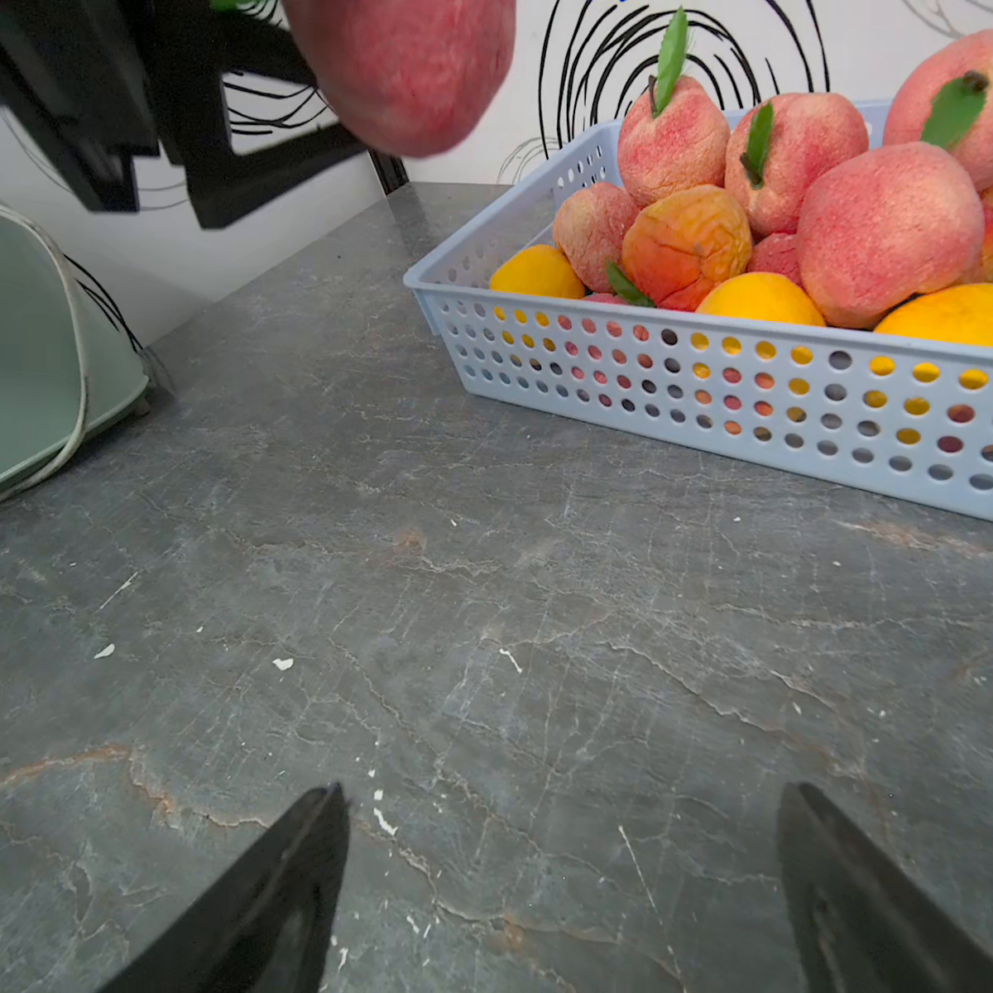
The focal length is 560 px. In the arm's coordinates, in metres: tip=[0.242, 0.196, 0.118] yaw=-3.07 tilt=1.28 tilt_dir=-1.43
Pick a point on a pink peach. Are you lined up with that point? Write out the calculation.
Pink peach: pixel (818, 126)
Going straight down, the gripper lands at: (650, 947)
Gap right in the image ≈ 0.134 m
Gap up in the image ≈ 0.296 m
Image right, in the arm's axes = (cos(yaw), sin(yaw)) = (cos(-3.07), sin(-3.07)) = (-0.997, -0.072)
Image up, in the arm's axes = (-sin(yaw), cos(yaw)) = (0.072, -0.997)
Move = gap right * image right + gap up * image up = 0.134 * (-0.997, -0.072) + 0.296 * (0.072, -0.997) = (-0.112, -0.305) m
New position = tip + move = (0.242, 0.196) + (-0.112, -0.305) = (0.130, -0.109) m
Distance to move = sqrt((-0.112)^2 + (-0.305)^2) = 0.325 m
Lined up (within 0.02 m)? 0.325 >= 0.02, so no
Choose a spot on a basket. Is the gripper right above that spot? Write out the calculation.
Basket: pixel (939, 425)
Going straight down, the gripper lands at: (650, 947)
Gap right in the image ≈ 0.134 m
Gap up in the image ≈ 0.142 m
Image right, in the arm's axes = (cos(yaw), sin(yaw)) = (cos(-3.07), sin(-3.07)) = (-0.997, -0.072)
Image up, in the arm's axes = (-sin(yaw), cos(yaw)) = (0.072, -0.997)
Move = gap right * image right + gap up * image up = 0.134 * (-0.997, -0.072) + 0.142 * (0.072, -0.997) = (-0.123, -0.151) m
New position = tip + move = (0.242, 0.196) + (-0.123, -0.151) = (0.119, 0.045) m
Distance to move = sqrt((-0.123)^2 + (-0.151)^2) = 0.195 m
Lined up (within 0.02 m)? 0.195 >= 0.02, so no
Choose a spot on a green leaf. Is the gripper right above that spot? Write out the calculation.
Green leaf: pixel (961, 98)
Going straight down, the gripper lands at: (650, 947)
Gap right in the image ≈ 0.190 m
Gap up in the image ≈ 0.273 m
Image right, in the arm's axes = (cos(yaw), sin(yaw)) = (cos(-3.07), sin(-3.07)) = (-0.997, -0.072)
Image up, in the arm's axes = (-sin(yaw), cos(yaw)) = (0.072, -0.997)
Move = gap right * image right + gap up * image up = 0.190 * (-0.997, -0.072) + 0.273 * (0.072, -0.997) = (-0.170, -0.286) m
New position = tip + move = (0.242, 0.196) + (-0.170, -0.286) = (0.072, -0.090) m
Distance to move = sqrt((-0.170)^2 + (-0.286)^2) = 0.333 m
Lined up (within 0.02 m)? 0.333 >= 0.02, so no
